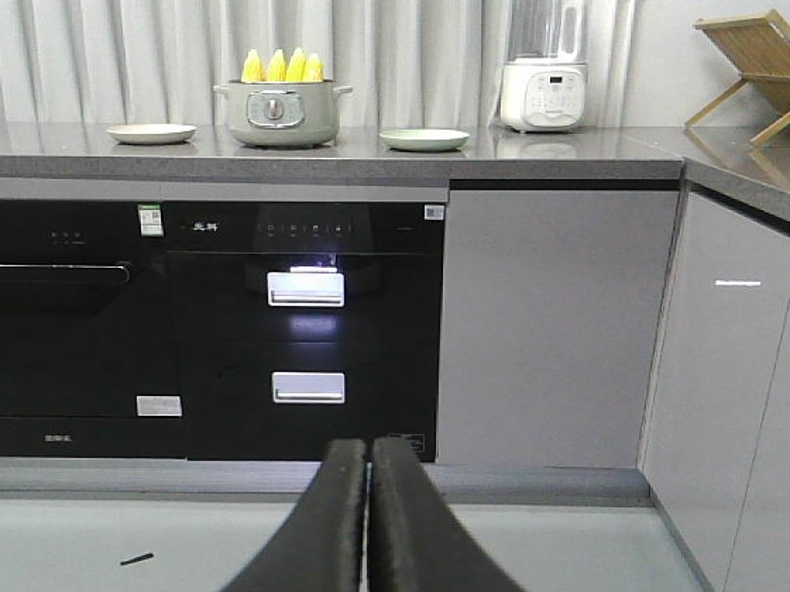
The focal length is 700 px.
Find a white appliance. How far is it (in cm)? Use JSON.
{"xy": [545, 76], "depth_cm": 173.3}
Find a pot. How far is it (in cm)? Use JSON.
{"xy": [268, 113], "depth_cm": 145.5}
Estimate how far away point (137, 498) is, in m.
1.720
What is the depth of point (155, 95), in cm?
199.1
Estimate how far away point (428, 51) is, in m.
1.924
